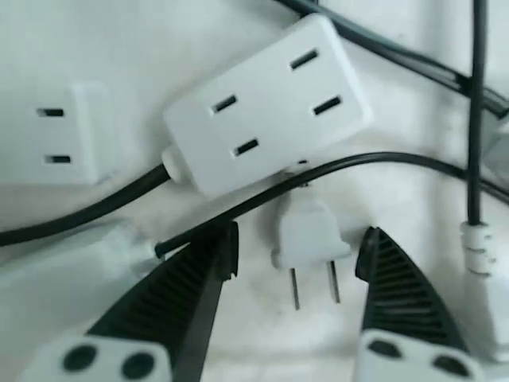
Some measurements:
> teleop here, will the socket block located at x=270, y=104 fit between the pads at 6.2 cm open? Reply YES or NO.
YES
> Along whichever side is longest, how long is the socket block located at x=270, y=104?
Approx. 5.1 cm
> What's the camera depth reading for the loose plug located at x=309, y=227?
Approx. 11.3 cm
